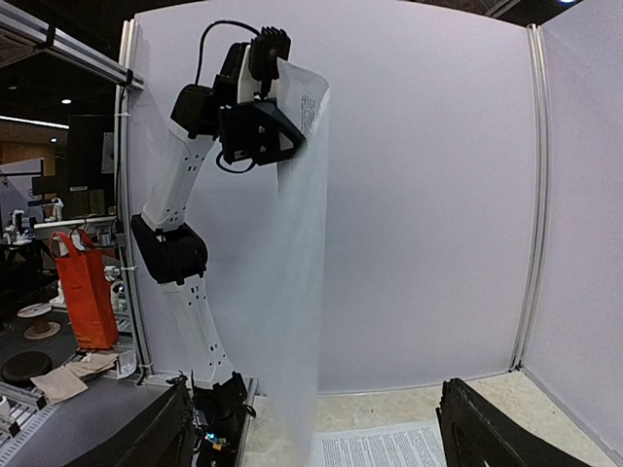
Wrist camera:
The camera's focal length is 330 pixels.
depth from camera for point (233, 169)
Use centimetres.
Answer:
68.7
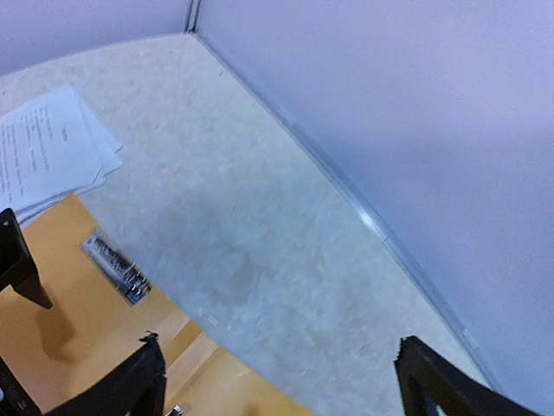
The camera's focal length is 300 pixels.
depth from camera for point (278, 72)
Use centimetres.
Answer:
51.0
